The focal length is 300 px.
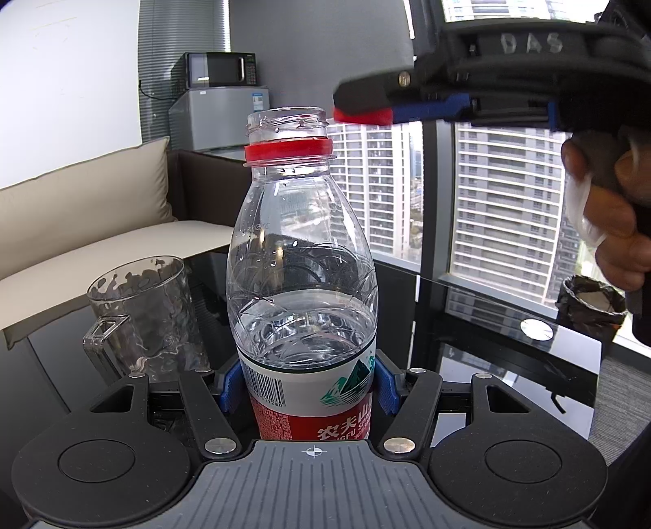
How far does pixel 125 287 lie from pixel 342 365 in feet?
0.674

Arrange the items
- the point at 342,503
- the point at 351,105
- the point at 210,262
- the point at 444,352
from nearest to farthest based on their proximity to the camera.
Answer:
1. the point at 342,503
2. the point at 351,105
3. the point at 444,352
4. the point at 210,262

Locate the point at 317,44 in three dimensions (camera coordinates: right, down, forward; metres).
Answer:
(0.025, -1.137, 1.129)

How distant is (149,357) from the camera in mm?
179

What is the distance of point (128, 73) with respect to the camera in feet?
3.471

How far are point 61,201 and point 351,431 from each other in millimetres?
1272

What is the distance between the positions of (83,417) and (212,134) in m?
1.616

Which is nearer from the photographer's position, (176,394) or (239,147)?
(176,394)

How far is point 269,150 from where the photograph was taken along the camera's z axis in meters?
0.092

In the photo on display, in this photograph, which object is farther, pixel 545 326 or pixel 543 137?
pixel 543 137

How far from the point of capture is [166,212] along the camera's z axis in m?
1.183

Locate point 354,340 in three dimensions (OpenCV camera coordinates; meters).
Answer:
(0.014, 0.020, 0.103)

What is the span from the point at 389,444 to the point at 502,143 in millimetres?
1200

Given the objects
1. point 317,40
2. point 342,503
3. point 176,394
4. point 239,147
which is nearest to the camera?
point 342,503

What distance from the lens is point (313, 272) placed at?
9.8 cm

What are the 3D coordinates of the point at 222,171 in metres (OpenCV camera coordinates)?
(-0.300, -0.371, 0.940)

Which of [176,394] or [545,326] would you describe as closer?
[176,394]

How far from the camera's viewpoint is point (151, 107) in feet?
4.928

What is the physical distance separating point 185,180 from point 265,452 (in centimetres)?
142.1

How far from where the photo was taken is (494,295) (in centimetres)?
113.6

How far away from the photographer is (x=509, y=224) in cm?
98.4

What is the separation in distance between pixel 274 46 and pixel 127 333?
1.804 metres

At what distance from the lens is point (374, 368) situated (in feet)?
0.397
